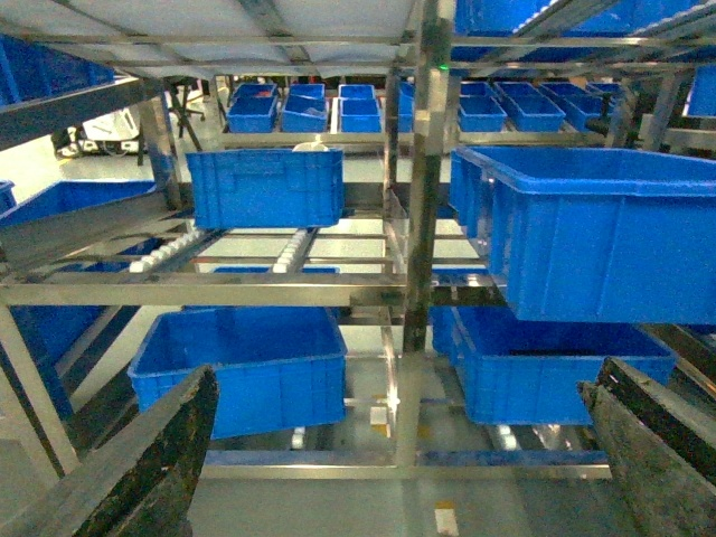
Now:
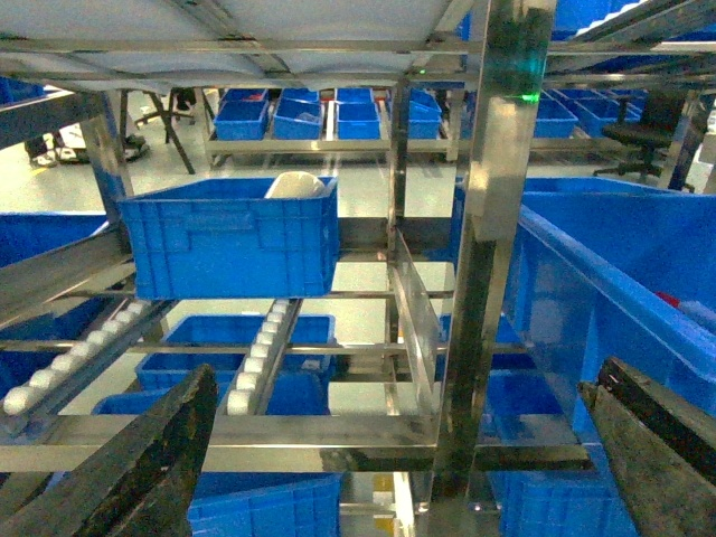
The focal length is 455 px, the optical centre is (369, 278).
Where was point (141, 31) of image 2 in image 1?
[222, 29]
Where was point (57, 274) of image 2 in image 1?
[127, 217]
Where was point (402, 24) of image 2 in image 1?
[385, 24]
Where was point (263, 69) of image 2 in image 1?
[290, 58]
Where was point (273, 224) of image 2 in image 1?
[297, 171]
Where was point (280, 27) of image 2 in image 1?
[309, 26]
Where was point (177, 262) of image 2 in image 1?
[225, 199]
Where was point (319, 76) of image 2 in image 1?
[331, 64]
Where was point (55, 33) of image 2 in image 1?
[168, 31]
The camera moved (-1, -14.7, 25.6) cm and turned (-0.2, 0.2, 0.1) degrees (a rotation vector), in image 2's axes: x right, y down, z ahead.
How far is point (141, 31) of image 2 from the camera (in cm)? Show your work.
Same point in image 1: (222, 29)
Lens distortion: small
Corrected for the turn = (222, 29) rotated by (0.2, -0.2, -0.1) degrees = (220, 27)
Parallax in x = 220 - 141 = 79 px
Pixels from centre = 220 - 369 = -149 px
Depth = (focal length * move right - pixels from centre * move ahead) / parallax = (455 * (-1) - (-149) * 25.6) / 79 = (-455 - (-3814.4)) / 79 = 3359.4 / 79 = 42.5 cm
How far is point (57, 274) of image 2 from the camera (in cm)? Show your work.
Same point in image 1: (127, 217)
Lens distortion: small
Corrected for the turn = (127, 217) rotated by (0.2, -0.2, -0.1) degrees = (125, 216)
Parallax in x = 125 - 57 = 68 px
Pixels from centre = 125 - 369 = -244 px
Depth = (focal length * move right - pixels from centre * move ahead) / parallax = (455 * (-1) - (-244) * 25.6) / 68 = (-455 - (-6246.4)) / 68 = 5791.4 / 68 = 85.2 cm
